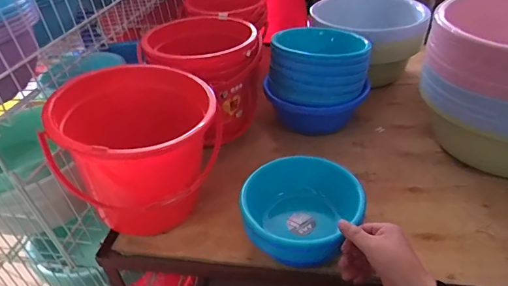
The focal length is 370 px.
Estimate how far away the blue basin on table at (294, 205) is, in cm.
60.7
